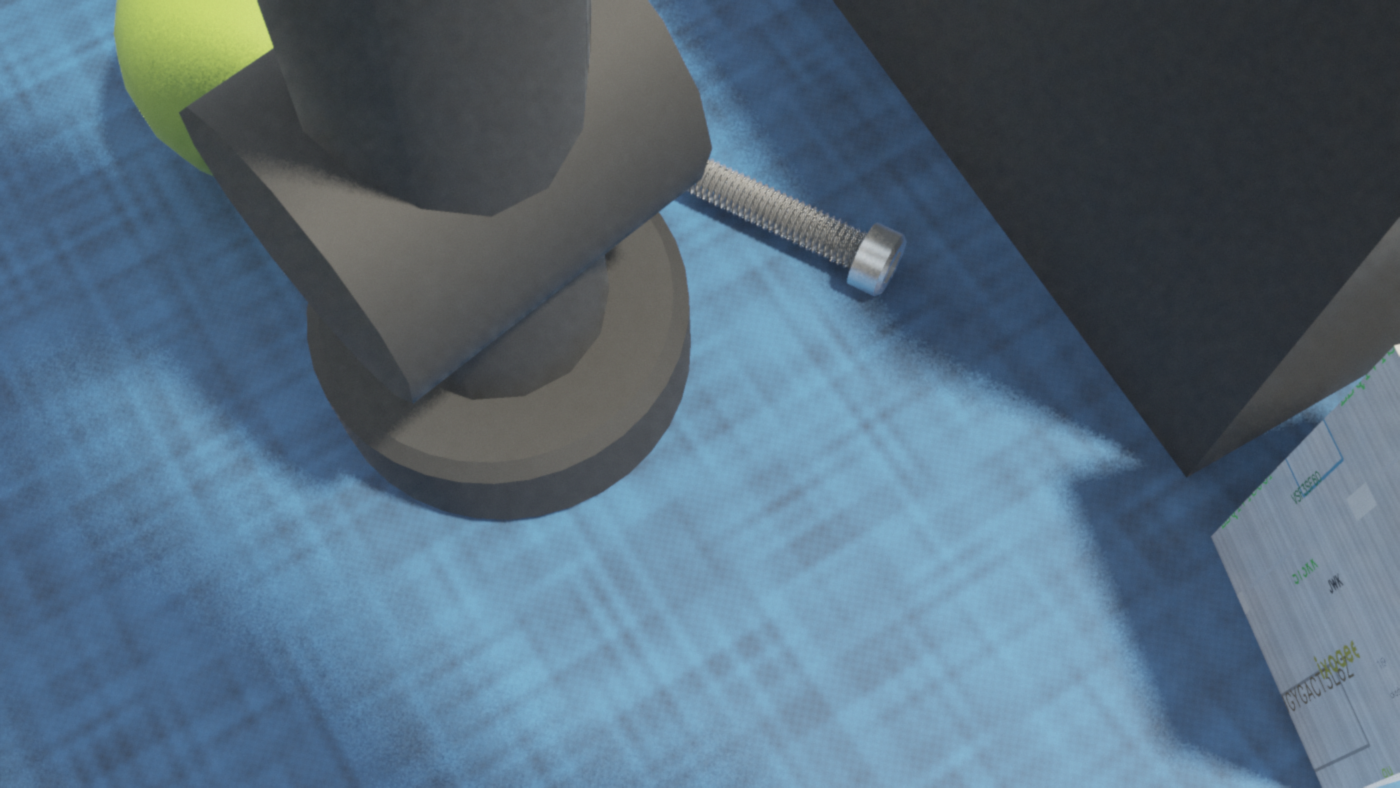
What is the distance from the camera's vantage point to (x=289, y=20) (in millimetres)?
231

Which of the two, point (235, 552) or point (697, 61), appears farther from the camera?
point (697, 61)

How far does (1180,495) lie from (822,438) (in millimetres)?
95

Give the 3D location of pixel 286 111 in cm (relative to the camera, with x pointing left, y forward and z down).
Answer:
(7.7, 27.9, -5.2)

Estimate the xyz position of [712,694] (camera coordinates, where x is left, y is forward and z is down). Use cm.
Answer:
(-0.3, 37.6, 7.5)

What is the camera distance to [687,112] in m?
0.305

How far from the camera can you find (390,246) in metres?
0.279

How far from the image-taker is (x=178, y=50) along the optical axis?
37.6cm

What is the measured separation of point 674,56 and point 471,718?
17.4 cm

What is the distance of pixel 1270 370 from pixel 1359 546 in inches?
1.72

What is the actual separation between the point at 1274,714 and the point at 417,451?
221 mm

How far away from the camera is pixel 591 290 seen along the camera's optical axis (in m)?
0.355

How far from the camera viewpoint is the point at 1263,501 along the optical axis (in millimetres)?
356

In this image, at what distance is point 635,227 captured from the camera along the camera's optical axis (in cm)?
32.6

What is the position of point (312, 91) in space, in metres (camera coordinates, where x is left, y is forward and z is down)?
(0.065, 0.252, -0.051)

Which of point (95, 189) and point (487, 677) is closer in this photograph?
point (487, 677)

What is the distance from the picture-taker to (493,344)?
343 millimetres

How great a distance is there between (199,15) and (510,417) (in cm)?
12.6

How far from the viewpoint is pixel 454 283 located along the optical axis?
0.288 metres

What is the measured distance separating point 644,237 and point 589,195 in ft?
0.291

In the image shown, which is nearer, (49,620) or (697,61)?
(49,620)
